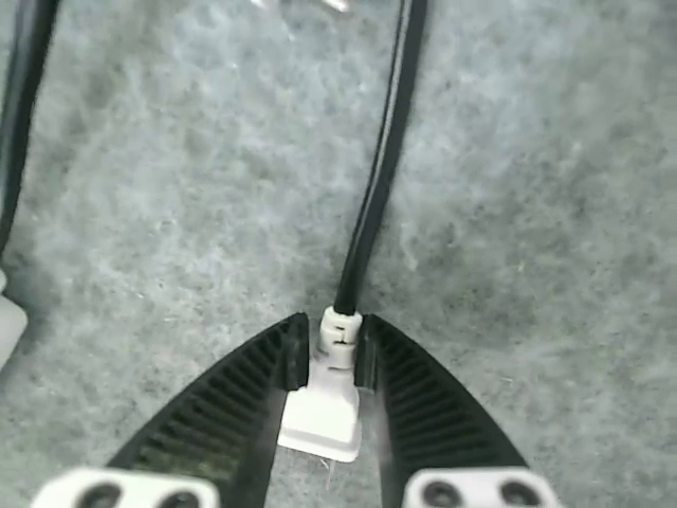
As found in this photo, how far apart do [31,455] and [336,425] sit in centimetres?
9.3

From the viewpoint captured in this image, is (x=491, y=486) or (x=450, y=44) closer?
(x=491, y=486)

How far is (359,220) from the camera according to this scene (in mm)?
114

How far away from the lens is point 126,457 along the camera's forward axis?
81 millimetres

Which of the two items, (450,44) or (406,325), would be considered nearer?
(450,44)

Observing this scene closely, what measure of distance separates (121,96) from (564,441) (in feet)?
0.486

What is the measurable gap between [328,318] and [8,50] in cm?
9.2

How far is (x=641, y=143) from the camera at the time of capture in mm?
109

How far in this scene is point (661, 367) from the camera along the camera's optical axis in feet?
0.430

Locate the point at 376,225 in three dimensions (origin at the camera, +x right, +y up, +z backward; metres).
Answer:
(0.006, 0.007, -0.114)

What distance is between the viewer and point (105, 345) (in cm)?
12.7

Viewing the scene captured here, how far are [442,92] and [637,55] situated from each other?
0.138ft

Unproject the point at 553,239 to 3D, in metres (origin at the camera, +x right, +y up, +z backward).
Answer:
(0.050, 0.004, -0.117)

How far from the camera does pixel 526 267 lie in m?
0.120

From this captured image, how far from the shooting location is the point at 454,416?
9.2 cm

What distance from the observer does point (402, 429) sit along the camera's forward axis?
9.0cm

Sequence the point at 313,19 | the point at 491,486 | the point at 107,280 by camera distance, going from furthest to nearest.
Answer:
1. the point at 107,280
2. the point at 313,19
3. the point at 491,486
